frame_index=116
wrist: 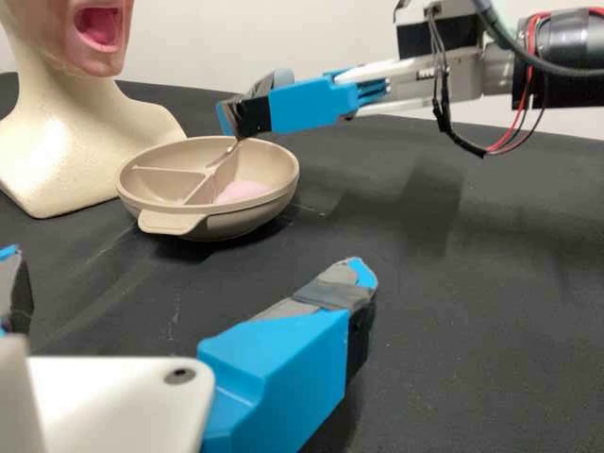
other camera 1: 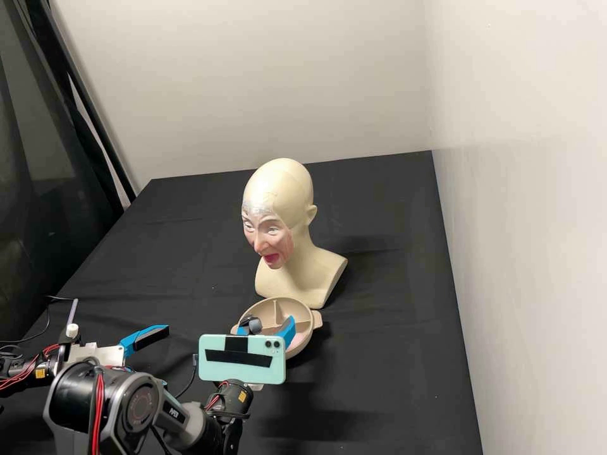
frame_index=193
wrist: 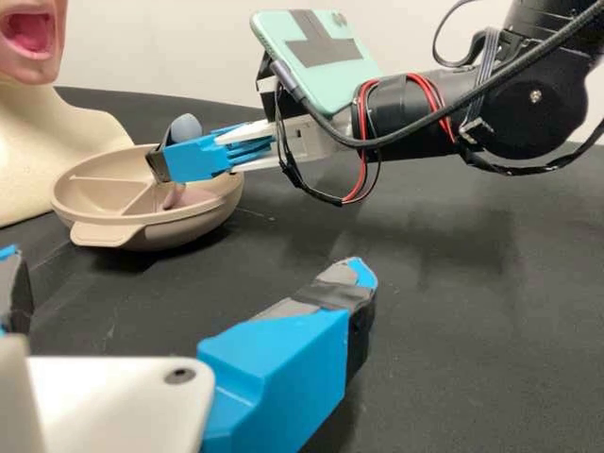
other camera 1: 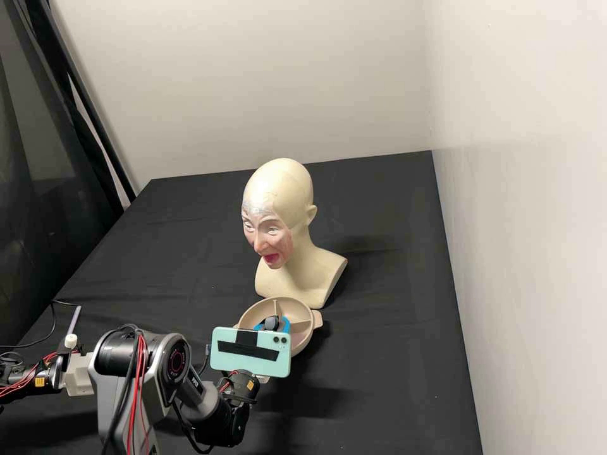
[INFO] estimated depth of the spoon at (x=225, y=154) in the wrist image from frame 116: 18.1 inches.
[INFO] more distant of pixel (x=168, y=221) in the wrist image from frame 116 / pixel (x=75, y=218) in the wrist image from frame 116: Pixel (x=75, y=218) in the wrist image from frame 116.
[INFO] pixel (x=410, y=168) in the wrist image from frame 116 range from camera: 19.2 inches.
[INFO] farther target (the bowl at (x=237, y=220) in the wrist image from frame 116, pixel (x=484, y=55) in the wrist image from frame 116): The bowl at (x=237, y=220) in the wrist image from frame 116.
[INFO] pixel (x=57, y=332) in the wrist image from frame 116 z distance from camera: 11.4 inches.
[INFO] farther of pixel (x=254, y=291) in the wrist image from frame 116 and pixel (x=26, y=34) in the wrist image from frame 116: Pixel (x=26, y=34) in the wrist image from frame 116.
